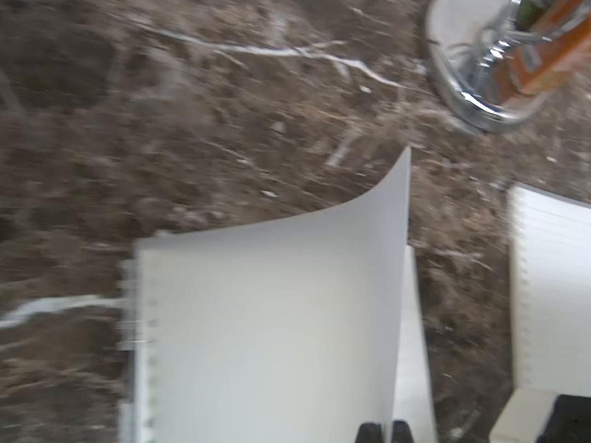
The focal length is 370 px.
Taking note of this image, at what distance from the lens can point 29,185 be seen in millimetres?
248

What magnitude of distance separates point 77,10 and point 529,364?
405 mm

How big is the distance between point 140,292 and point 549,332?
12.27 inches

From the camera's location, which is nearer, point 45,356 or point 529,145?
point 45,356

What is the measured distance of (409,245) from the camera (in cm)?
27.8

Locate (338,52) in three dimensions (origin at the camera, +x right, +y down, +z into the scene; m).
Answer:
(0.038, -0.132, 0.312)

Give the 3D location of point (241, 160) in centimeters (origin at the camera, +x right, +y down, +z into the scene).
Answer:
(-3.4, -3.9, 27.2)

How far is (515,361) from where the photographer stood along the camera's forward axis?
268 millimetres

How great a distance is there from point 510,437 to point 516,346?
18.0 cm

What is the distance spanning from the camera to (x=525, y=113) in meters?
0.315

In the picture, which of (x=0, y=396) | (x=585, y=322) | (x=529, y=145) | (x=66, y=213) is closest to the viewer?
(x=0, y=396)

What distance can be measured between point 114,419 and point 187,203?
12.0 cm

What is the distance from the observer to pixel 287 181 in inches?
10.80

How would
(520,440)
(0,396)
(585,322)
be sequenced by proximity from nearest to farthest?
(520,440) < (0,396) < (585,322)

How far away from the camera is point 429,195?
294mm

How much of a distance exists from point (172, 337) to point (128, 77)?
0.525 ft

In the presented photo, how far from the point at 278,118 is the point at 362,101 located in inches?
2.87

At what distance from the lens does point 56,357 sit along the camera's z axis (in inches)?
8.95

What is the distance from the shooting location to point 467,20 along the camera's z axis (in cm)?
32.6

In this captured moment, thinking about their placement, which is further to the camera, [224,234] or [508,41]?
[508,41]

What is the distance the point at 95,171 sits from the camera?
0.256 metres

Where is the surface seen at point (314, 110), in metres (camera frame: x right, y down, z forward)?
(0.017, -0.081, 0.293)
